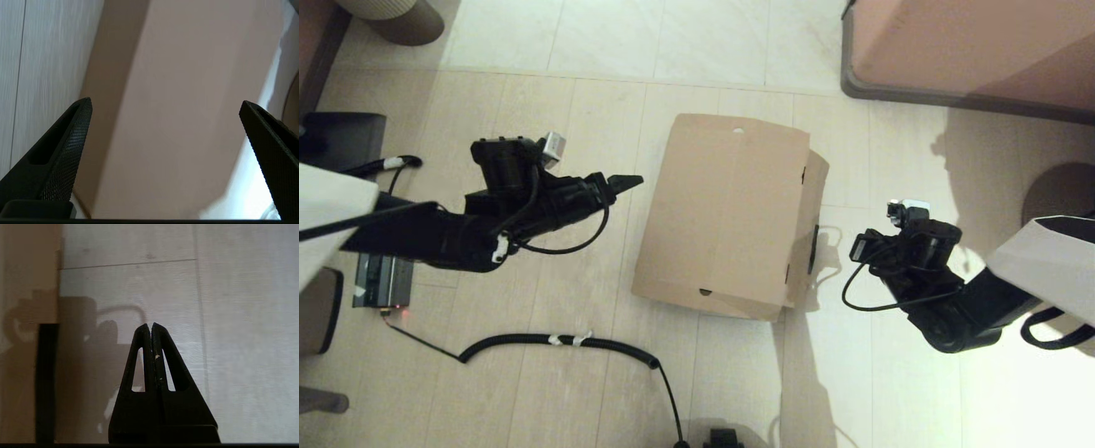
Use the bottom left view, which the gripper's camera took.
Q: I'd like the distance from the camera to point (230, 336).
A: 29.8 centimetres
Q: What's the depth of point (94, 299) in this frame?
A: 27.9 centimetres
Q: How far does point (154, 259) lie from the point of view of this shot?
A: 28.6 centimetres
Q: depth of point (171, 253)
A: 28.9 centimetres
